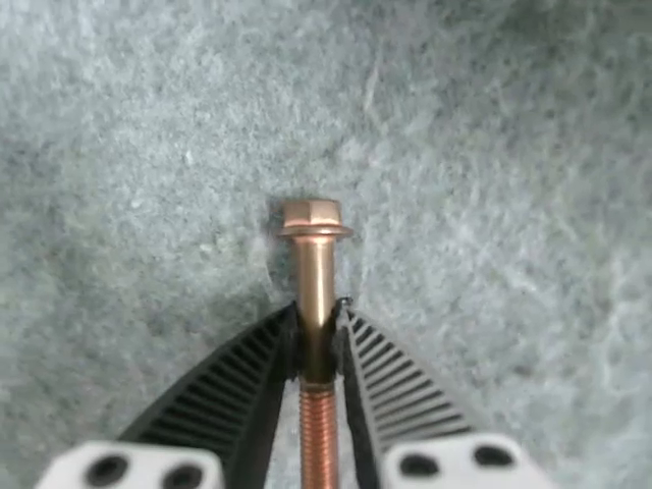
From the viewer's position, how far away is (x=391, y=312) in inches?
5.05

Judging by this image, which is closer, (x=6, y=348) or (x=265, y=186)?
(x=265, y=186)

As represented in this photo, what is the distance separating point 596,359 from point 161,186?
12.8 centimetres

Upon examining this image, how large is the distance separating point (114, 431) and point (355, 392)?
0.100m

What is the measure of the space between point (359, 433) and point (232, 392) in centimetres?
2.7

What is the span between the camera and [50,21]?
0.122m

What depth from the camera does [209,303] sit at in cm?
13.6

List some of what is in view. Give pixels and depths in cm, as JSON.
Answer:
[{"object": "bolt", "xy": [315, 267], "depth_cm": 11.7}]

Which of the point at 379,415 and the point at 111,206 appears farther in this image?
the point at 111,206

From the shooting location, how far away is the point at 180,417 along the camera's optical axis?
87 mm

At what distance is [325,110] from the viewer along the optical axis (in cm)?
11.7

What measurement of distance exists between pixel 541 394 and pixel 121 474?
0.108 metres

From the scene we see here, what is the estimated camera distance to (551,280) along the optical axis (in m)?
0.120

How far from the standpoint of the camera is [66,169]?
132 millimetres

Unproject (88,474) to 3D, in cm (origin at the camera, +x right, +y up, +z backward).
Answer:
(-3.6, -3.5, -6.9)

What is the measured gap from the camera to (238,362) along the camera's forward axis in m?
0.102

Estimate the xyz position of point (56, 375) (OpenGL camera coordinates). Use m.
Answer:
(-0.088, -0.043, -0.151)
